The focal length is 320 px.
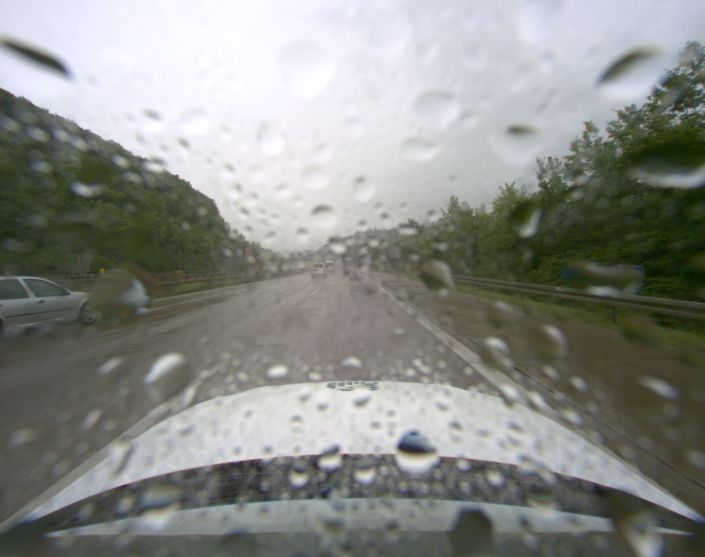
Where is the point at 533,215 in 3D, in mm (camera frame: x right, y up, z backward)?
(11172, 3872, -19520)

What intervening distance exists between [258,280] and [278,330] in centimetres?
2979

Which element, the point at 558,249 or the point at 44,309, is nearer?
the point at 44,309

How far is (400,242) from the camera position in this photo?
62.4 metres

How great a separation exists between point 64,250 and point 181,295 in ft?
108

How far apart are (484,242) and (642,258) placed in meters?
12.9

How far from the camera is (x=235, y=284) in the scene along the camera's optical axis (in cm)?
2826

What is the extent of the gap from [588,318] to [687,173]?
7879 millimetres

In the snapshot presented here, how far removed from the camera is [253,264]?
39402mm

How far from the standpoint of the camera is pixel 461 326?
7.69 m

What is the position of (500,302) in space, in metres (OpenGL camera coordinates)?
(5.55, -0.86, -11.99)

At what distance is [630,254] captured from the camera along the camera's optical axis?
11.6 meters

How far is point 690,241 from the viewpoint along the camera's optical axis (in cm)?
920

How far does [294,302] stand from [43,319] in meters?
7.23

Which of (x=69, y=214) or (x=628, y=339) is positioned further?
(x=69, y=214)

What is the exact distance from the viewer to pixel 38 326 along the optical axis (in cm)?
738

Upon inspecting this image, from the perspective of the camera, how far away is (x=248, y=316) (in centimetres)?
939

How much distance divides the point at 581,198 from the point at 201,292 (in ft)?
73.7

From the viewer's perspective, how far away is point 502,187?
25865mm

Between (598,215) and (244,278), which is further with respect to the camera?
(244,278)

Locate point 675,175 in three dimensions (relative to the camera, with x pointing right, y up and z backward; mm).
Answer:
(12142, 3821, -11847)

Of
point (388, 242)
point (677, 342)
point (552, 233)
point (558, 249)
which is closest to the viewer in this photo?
point (677, 342)

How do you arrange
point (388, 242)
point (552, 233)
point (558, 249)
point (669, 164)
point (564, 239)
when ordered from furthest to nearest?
point (388, 242) > point (552, 233) > point (558, 249) > point (564, 239) > point (669, 164)
